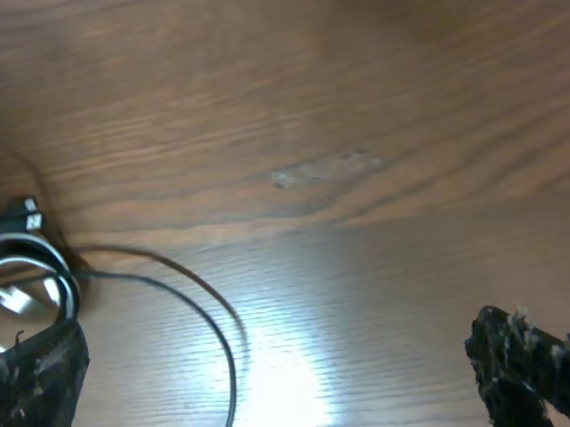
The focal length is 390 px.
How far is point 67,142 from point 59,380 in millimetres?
270

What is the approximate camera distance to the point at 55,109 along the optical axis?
11.80 inches

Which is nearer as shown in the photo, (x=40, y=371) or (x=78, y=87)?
(x=40, y=371)

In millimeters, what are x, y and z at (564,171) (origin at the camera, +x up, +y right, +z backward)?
(30, 196, -277)

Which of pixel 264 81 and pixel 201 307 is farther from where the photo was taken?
pixel 201 307

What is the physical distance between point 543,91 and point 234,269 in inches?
10.07

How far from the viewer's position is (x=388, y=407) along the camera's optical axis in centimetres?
30.8

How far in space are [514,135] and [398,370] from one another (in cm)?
19.4

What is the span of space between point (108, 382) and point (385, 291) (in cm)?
24.6

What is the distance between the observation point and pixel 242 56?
0.933ft

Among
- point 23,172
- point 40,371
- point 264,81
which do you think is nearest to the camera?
point 40,371

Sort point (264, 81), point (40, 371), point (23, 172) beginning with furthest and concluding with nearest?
point (23, 172)
point (264, 81)
point (40, 371)

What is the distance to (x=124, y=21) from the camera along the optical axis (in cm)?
28.8

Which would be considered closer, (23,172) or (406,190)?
(406,190)

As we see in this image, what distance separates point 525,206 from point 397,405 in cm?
17.9

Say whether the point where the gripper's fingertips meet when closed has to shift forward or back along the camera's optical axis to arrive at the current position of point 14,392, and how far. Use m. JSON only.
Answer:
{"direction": "back", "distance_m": 0.026}

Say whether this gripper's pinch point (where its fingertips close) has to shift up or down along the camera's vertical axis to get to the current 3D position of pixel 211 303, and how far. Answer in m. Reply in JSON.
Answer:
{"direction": "down", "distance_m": 0.038}

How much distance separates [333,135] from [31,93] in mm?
244

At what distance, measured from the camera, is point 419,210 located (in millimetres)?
288

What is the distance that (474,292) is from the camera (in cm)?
29.2

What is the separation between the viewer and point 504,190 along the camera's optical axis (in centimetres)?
28.2

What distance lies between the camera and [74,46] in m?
0.293

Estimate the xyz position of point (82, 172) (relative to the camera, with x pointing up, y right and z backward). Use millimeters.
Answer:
(33, -164, -304)

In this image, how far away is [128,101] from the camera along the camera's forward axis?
295mm

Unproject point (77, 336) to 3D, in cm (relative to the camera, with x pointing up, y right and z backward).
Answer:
(-3.0, -5.1, -9.2)

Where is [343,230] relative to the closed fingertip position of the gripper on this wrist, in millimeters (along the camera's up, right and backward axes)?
(21, 49, -199)

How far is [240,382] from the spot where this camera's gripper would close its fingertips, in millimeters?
247
